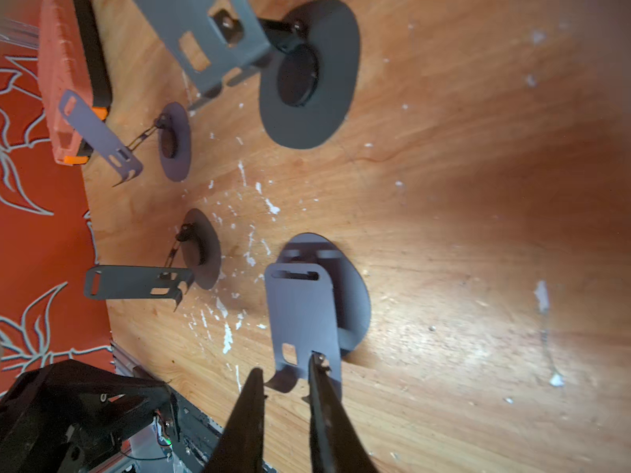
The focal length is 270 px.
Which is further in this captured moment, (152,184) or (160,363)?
(160,363)

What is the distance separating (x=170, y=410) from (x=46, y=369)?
0.287 metres

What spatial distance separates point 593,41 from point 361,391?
7.57 inches

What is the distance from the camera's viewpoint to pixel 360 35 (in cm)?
14.9

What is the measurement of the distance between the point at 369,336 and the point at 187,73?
181mm

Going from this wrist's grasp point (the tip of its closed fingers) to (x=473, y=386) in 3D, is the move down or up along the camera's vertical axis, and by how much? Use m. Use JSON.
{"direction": "down", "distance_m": 0.021}

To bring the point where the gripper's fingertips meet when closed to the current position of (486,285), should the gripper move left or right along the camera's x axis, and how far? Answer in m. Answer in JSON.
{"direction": "right", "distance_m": 0.089}

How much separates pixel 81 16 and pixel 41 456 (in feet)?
1.814

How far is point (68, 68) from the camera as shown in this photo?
351 mm

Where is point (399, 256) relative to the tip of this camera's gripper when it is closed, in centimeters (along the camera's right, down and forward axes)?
(5.6, -3.8, 6.0)

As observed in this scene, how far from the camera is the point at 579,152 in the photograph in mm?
110

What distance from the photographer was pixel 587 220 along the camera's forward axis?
0.112 m

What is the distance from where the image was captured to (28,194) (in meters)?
0.552

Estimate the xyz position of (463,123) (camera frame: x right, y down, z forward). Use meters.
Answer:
(0.066, -0.048, 0.129)

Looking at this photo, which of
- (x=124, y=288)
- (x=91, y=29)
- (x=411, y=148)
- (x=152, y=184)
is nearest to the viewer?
(x=411, y=148)

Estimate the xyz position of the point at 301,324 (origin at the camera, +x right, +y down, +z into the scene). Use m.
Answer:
(-0.011, 0.056, 0.183)

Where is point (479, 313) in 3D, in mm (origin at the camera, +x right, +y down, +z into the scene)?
(77, 34, 137)

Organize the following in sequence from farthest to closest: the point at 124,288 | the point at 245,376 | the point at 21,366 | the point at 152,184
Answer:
the point at 21,366 → the point at 152,184 → the point at 245,376 → the point at 124,288

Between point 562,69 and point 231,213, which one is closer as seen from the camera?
point 562,69

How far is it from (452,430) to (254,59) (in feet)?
0.666

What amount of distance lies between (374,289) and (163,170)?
0.295m

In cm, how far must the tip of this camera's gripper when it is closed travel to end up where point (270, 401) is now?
18.6

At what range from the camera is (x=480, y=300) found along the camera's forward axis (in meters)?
0.136

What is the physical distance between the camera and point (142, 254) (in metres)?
0.407

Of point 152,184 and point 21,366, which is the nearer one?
point 152,184

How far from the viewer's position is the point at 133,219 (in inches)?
16.15

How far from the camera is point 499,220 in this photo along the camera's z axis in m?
0.127
